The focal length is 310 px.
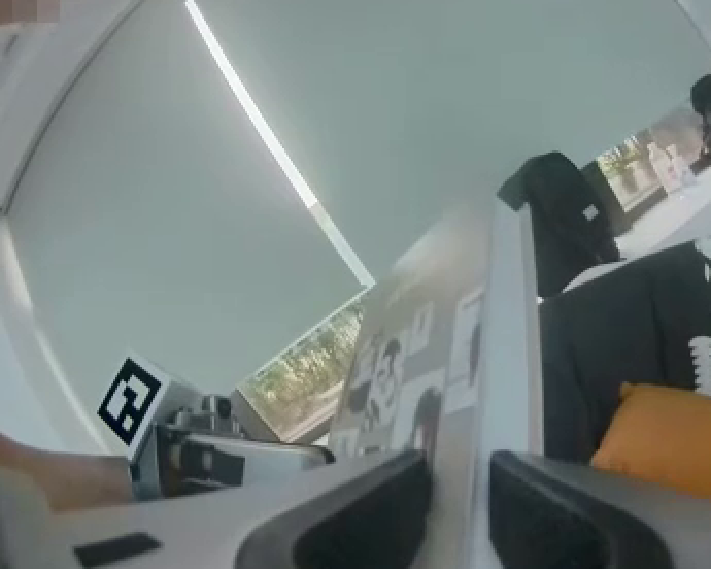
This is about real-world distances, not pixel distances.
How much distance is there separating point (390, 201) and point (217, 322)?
74.5cm

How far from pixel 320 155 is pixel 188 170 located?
1.696 feet

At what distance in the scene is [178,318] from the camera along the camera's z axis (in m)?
1.20

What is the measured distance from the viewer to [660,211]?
736 millimetres

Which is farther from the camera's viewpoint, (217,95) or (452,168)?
(217,95)

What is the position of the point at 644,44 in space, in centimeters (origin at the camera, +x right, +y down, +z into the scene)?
(97.9, -95.9, 67.1)

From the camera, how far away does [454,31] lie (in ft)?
2.79

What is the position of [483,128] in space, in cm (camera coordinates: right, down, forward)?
(36.8, -49.4, 86.0)

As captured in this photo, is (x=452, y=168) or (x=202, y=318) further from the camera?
(x=202, y=318)

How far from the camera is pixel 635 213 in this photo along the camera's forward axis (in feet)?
2.77

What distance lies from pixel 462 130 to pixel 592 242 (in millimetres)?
525

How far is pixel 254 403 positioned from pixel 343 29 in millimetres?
1449

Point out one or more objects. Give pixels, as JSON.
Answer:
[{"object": "book", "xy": [487, 332]}]

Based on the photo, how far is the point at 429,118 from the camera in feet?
2.95

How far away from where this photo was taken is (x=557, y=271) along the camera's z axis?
741mm

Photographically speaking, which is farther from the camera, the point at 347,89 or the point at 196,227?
the point at 196,227

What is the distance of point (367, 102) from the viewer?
3.091 feet

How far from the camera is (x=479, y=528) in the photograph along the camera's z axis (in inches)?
3.39
